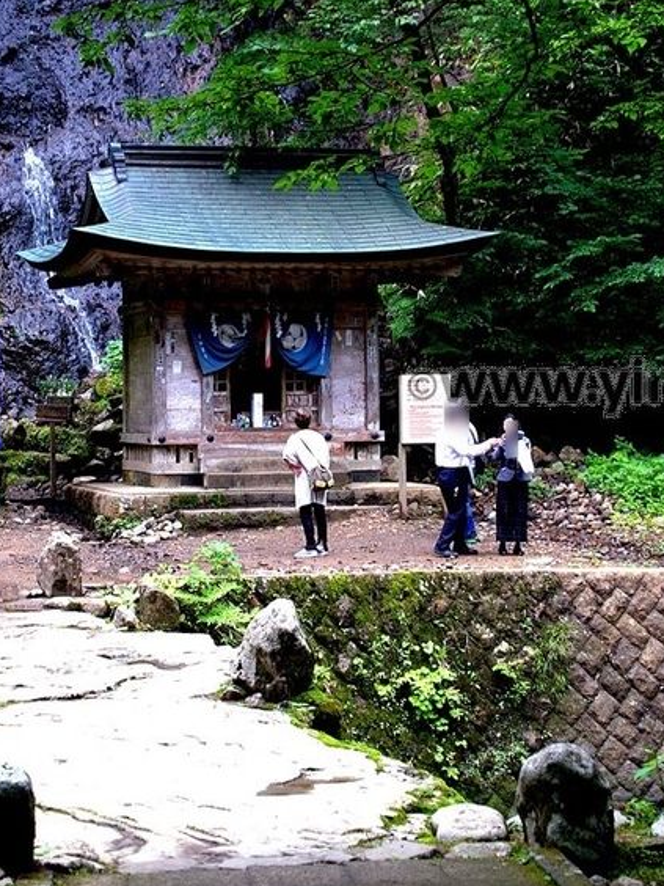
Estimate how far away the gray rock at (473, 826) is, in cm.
451.6
